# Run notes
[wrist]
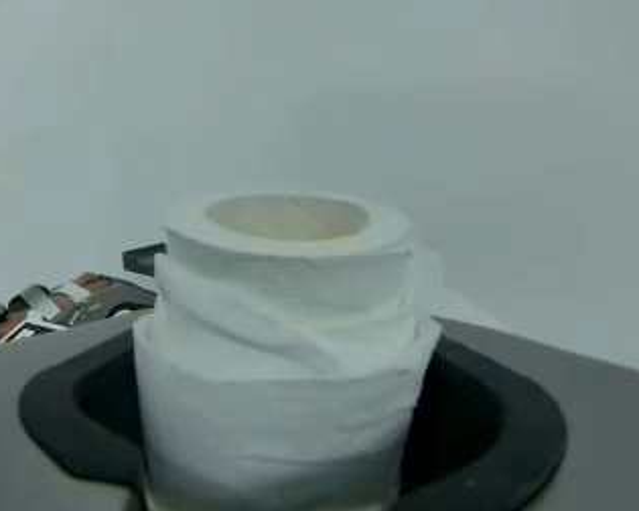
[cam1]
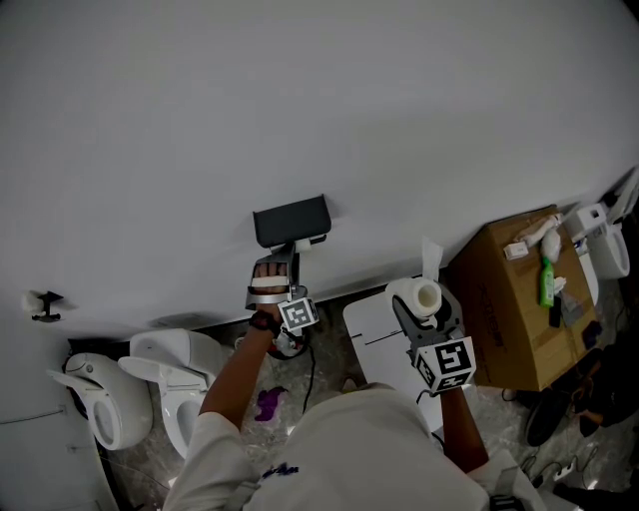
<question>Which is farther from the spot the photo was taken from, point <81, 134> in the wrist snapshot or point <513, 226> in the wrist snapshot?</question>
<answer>Point <81, 134> in the wrist snapshot.</answer>
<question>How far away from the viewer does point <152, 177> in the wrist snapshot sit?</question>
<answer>Around 16.7 in.</answer>
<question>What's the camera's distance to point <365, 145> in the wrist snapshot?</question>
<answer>Around 13.8 in.</answer>
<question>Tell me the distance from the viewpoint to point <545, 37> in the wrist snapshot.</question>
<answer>Around 10.8 in.</answer>
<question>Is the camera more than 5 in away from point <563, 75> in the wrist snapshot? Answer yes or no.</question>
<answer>Yes.</answer>
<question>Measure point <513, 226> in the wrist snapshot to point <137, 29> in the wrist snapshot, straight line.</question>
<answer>Around 25.9 in.</answer>
